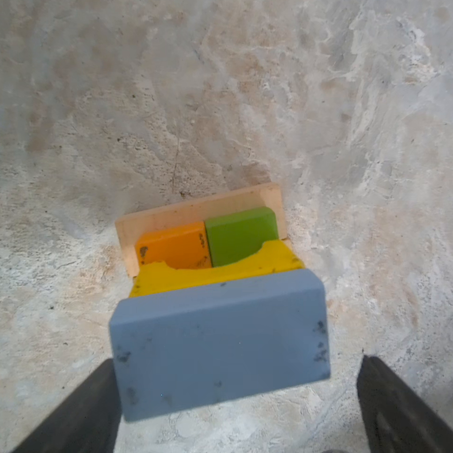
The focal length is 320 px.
Q: Okay, and how long is the blue block at (212, 343)? Give it in inches.
A: I make the blue block at (212, 343) about 2.3 inches.
Q: Find the depth of the blue block at (212, 343). Give it in inches.
A: Its depth is about 3.5 inches.
